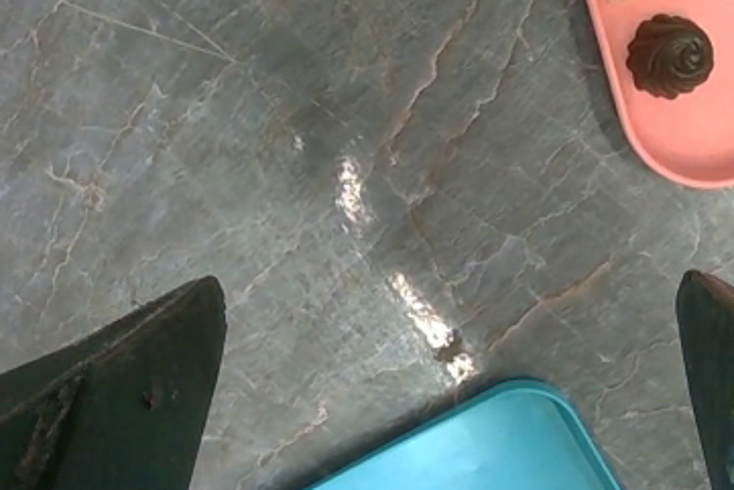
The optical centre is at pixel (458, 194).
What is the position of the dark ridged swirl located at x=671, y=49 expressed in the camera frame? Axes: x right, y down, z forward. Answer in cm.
(7.2, -4.9, 26.8)
